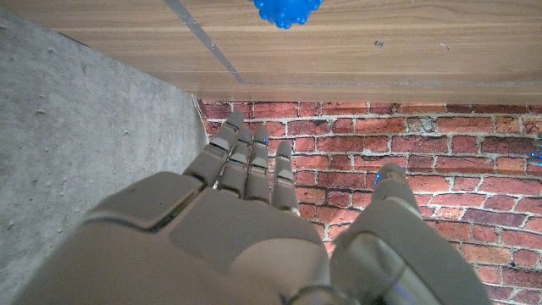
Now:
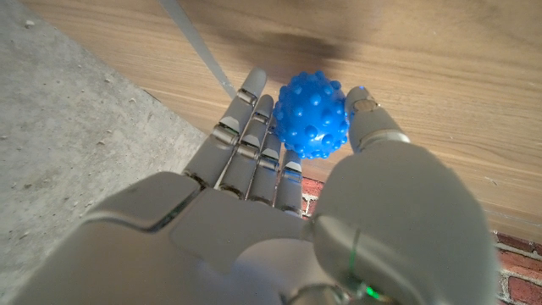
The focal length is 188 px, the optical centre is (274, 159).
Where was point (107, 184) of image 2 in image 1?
[73, 156]
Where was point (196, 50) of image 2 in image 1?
out of view
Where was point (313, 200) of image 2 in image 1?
[291, 122]
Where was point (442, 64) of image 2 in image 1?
out of view
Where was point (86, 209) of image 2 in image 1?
[64, 186]
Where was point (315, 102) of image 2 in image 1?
out of view
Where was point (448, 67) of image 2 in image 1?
out of view
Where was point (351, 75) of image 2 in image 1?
out of view
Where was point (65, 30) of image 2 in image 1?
out of view
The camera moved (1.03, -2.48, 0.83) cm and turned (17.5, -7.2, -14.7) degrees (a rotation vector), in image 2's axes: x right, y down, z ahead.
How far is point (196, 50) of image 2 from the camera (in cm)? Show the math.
Same point in image 1: out of view, so can't triangulate
Estimated depth ≈ 19.1 cm
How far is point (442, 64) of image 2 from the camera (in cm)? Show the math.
Same point in image 1: out of view, so can't triangulate
Estimated depth ≈ 12.4 cm
